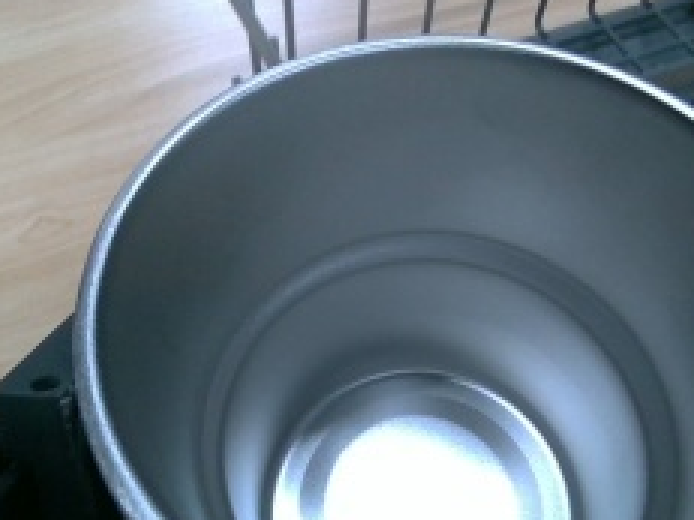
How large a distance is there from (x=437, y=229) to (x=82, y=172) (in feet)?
0.749

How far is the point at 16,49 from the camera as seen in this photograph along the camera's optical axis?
0.326 m

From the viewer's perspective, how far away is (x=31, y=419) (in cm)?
7.1

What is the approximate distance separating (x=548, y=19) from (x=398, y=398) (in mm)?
287

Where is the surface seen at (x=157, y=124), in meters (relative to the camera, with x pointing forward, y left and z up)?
(0.302, 0.086, 0.061)

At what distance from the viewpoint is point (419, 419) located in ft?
0.394

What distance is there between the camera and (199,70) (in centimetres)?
32.1

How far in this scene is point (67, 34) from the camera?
33.3cm

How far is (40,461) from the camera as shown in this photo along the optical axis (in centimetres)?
7.3

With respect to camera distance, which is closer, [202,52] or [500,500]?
[500,500]

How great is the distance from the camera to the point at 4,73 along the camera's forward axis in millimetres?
318

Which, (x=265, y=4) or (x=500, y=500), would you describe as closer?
(x=500, y=500)

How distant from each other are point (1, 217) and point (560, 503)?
0.251 metres

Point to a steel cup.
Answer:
(467, 368)

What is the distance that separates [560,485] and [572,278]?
0.037 meters

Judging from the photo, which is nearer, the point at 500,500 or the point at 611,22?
the point at 500,500

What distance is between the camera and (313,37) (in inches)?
13.13

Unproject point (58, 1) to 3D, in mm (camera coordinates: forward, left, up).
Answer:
(347, 149, 133)
